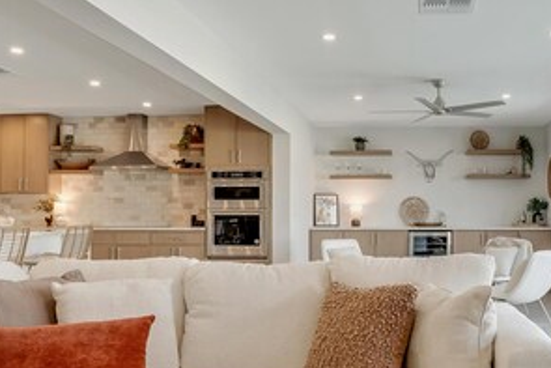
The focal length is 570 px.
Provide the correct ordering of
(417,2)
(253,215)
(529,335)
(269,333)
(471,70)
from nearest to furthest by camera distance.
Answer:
1. (529,335)
2. (269,333)
3. (417,2)
4. (471,70)
5. (253,215)

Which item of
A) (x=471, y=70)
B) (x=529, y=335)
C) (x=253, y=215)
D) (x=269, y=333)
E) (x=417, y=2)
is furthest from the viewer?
(x=253, y=215)

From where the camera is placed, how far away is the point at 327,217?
877cm

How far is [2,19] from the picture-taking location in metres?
4.54

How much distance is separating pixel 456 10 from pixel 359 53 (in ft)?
4.01

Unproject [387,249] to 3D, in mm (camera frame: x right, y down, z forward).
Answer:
(1650, 955, 8162)

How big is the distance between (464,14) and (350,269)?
2.42 metres

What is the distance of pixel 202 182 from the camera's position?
8.16 m

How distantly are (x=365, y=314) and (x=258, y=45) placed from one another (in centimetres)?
327

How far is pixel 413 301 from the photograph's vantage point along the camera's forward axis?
202 cm

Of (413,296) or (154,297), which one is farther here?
(154,297)

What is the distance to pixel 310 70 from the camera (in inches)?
219

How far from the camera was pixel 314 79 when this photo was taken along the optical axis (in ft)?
19.4

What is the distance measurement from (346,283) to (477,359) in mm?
674

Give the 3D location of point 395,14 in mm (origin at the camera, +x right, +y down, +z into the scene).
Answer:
(850, -1185, 3993)

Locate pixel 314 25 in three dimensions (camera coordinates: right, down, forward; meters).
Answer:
(0.31, -1.16, 4.28)

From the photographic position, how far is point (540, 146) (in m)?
8.24

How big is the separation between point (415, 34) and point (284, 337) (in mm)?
2951

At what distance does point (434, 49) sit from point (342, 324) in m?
3.37

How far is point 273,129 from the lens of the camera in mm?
6996

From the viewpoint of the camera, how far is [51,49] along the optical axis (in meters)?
5.26

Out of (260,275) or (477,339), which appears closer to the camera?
(477,339)
